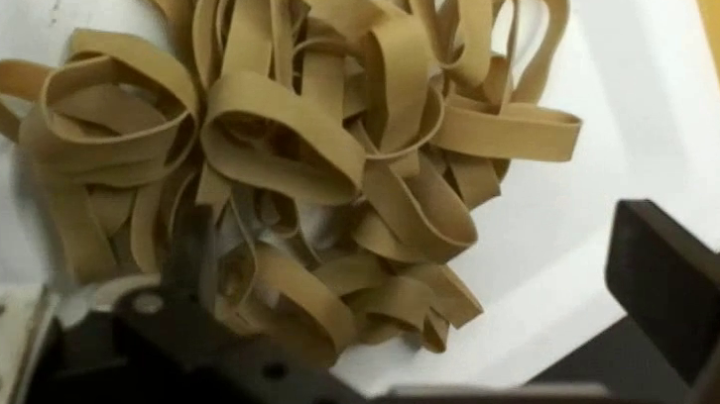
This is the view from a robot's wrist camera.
What's the distance to the point at [80, 43] from the camera position?
(1) 0.090 meters
(2) 0.042 meters
(3) 0.020 meters
(4) 0.194 meters
4
What's the distance to the point at [495, 84] from the camera position?
(1) 0.878 meters
(2) 0.127 meters
(3) 0.242 meters
(4) 0.461 meters
3
What's the distance to the point at [240, 275] from the camera position?
(1) 0.146 meters
(2) 0.090 meters
(3) 0.237 meters
(4) 0.056 meters
3
What's the distance to the point at [476, 325] from the camera position?
(1) 0.684 meters
(2) 0.450 meters
(3) 0.296 meters
(4) 0.195 meters
3
What's the distance to the point at [490, 200] from the camera position?
(1) 0.150 meters
(2) 0.279 meters
2
What's the distance to the point at [89, 259] from the camera position?
(1) 0.321 meters
(2) 0.139 meters
(3) 0.211 meters
(4) 0.091 meters
3
Tell me the distance from the viewpoint to the point at [154, 0].
(1) 0.202 meters
(2) 0.442 meters
1
Could you tell me how far apart the point at [240, 275] and the point at [80, 43] really are?
(1) 0.089 meters
(2) 0.171 meters
(3) 0.047 meters
(4) 0.326 meters
1
